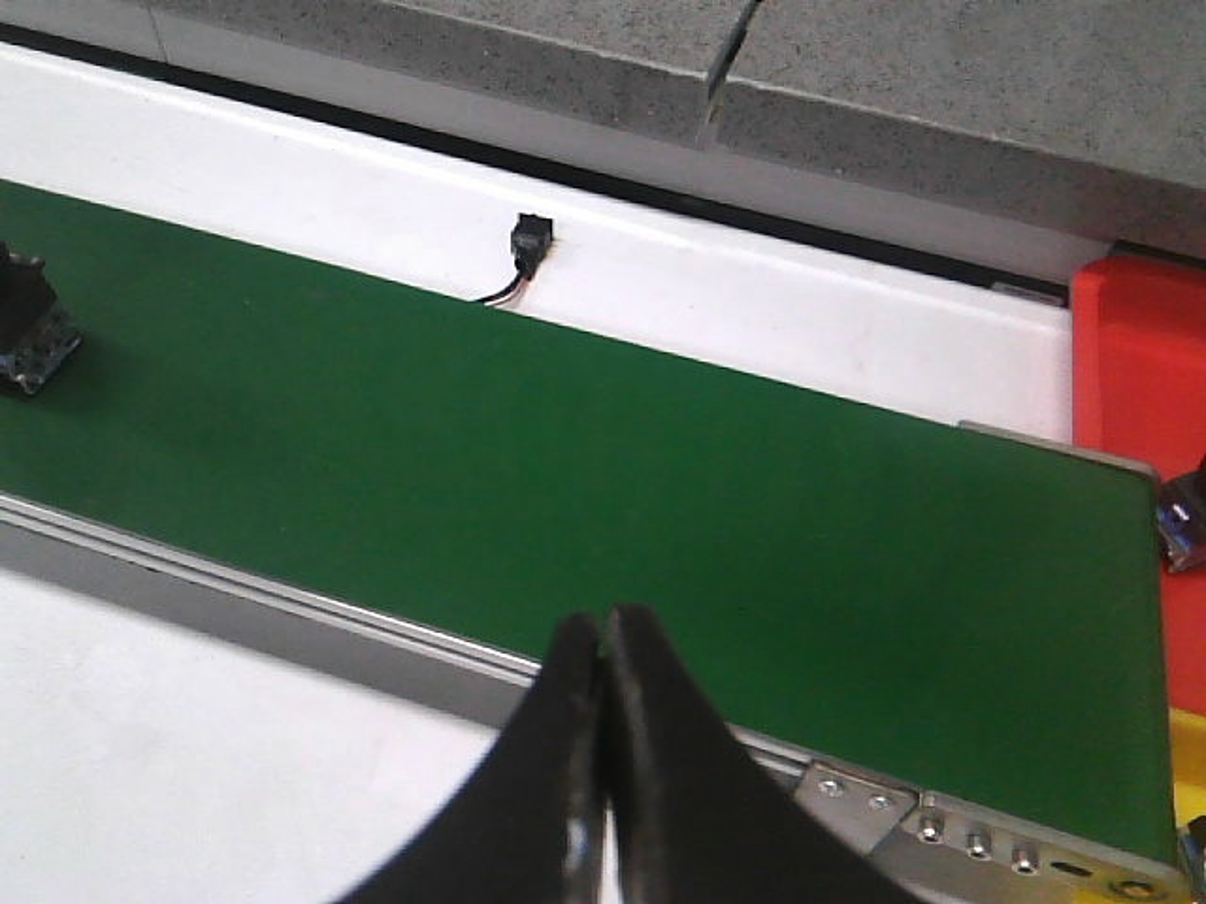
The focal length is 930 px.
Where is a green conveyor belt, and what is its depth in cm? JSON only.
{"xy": [907, 597], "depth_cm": 32.6}
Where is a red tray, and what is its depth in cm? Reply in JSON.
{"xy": [1137, 309], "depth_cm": 49.8}
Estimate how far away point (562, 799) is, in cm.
7.3
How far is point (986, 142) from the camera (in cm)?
45.4
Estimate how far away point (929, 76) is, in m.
0.484
